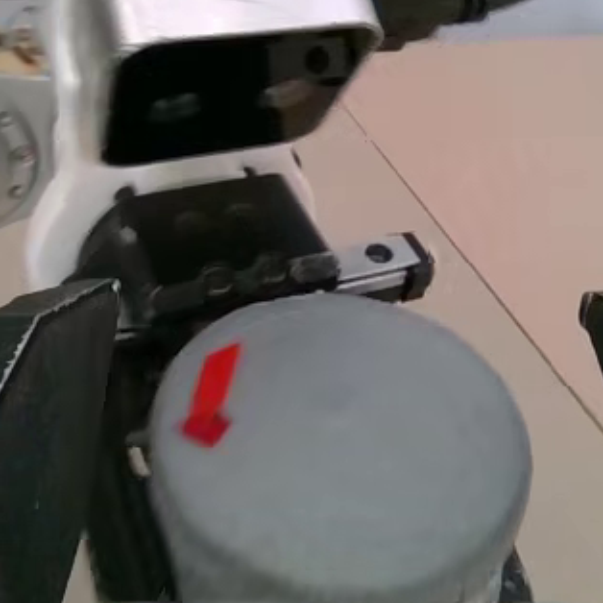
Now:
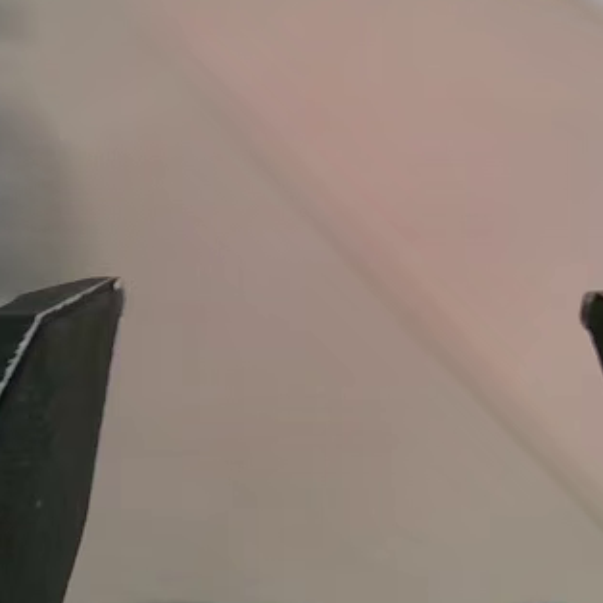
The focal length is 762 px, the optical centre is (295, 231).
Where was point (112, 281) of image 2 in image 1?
on the gripper
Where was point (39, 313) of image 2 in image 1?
on the gripper
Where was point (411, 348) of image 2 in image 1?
out of view
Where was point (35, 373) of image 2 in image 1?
on the gripper
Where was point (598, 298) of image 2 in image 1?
on the gripper
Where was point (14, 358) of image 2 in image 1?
on the gripper
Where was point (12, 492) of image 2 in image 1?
on the gripper
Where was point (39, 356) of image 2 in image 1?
on the gripper
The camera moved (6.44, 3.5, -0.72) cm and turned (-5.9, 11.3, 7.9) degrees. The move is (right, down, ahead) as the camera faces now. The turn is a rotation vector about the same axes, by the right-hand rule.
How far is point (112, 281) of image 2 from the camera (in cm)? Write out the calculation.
Same point in image 1: it moves with the camera, so can't triangulate
Estimated depth: about 9.9 cm
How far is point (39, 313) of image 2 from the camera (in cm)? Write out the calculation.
Same point in image 1: it moves with the camera, so can't triangulate
Estimated depth: about 7.6 cm
